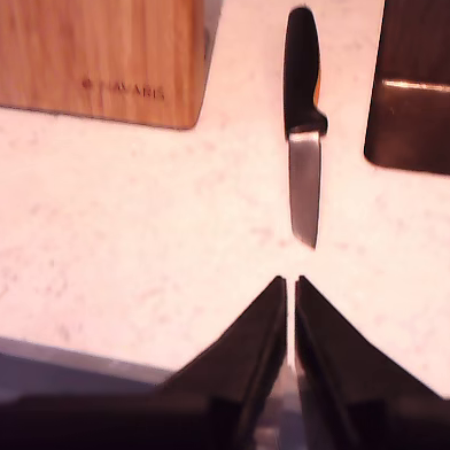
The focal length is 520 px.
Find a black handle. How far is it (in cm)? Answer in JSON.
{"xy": [303, 117], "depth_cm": 29.9}
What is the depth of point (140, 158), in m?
0.293
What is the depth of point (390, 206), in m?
0.268
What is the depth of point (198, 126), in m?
0.313
